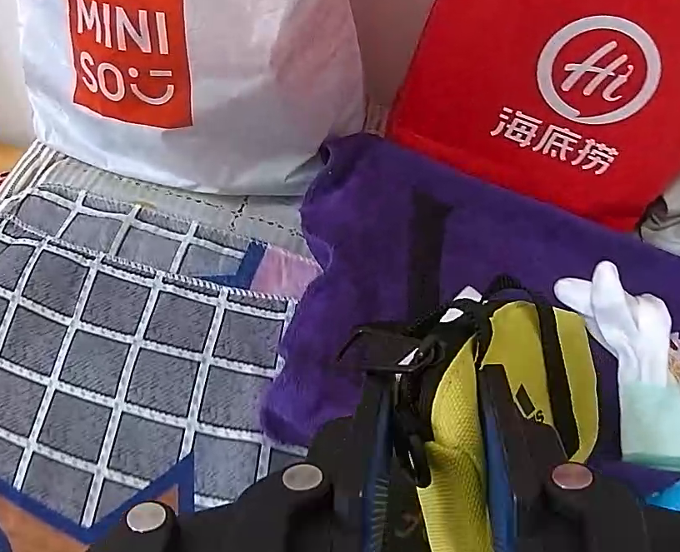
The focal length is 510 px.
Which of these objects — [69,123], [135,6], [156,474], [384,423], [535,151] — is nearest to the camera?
[384,423]

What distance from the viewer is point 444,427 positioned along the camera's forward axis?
0.351 feet

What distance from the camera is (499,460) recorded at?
0.086 m

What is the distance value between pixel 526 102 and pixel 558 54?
43mm

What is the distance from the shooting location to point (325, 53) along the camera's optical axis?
0.272 m

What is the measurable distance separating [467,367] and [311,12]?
7.86 inches

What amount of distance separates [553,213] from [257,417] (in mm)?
265

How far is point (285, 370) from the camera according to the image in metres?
0.236

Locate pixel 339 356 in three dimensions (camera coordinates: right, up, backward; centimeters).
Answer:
(-0.1, -4.1, -26.0)

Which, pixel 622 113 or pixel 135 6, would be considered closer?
pixel 135 6

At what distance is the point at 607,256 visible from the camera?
14.84 inches

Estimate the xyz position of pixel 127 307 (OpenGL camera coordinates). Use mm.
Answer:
(-128, -20, -289)

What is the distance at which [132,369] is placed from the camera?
0.879 ft

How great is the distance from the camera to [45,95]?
11.63 inches

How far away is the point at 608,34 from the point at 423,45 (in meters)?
0.119

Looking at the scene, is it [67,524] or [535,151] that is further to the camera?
[535,151]

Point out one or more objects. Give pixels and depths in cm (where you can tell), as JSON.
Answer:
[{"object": "purple towel", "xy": [525, 270]}, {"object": "checked blanket", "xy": [67, 338], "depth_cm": 26.8}]

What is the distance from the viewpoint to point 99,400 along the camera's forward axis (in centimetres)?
25.5
